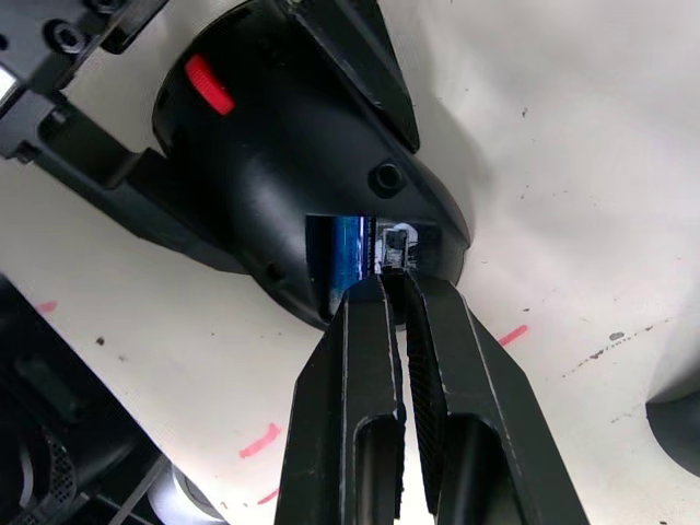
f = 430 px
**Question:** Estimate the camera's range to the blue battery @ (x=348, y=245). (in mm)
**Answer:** It's about 120 millimetres away.

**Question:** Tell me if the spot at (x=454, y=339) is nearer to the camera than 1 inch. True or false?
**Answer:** False

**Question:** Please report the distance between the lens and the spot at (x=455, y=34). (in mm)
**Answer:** It's roughly 125 millimetres from the lens.

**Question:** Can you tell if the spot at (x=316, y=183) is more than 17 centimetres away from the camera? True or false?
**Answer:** False

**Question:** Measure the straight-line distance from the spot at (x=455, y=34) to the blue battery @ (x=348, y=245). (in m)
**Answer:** Estimated: 0.070 metres.

